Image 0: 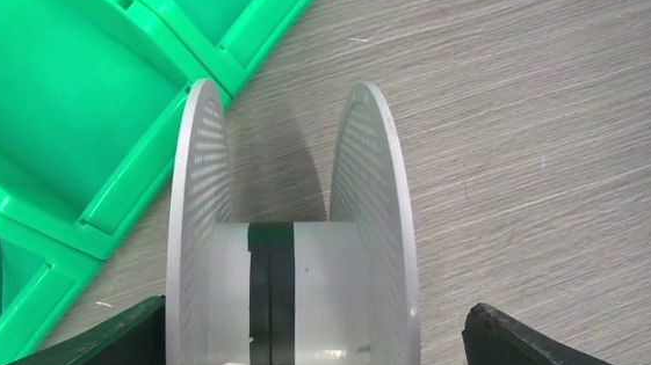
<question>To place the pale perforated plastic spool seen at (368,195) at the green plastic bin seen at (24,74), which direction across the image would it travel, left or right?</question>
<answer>left</answer>
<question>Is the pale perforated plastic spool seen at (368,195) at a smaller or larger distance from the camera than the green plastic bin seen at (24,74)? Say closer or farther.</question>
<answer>closer</answer>
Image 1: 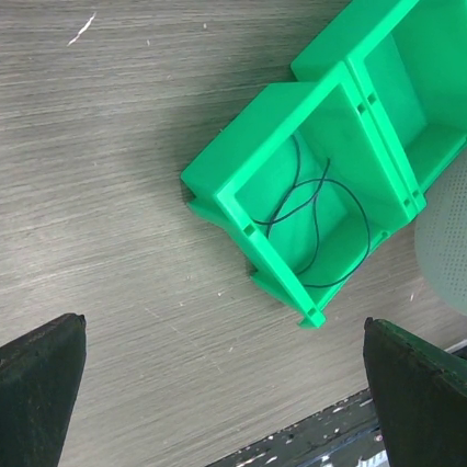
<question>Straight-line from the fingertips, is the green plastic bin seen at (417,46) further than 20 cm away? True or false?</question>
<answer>true</answer>
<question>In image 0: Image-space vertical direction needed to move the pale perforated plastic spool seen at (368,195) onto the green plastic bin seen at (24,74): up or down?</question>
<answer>up</answer>
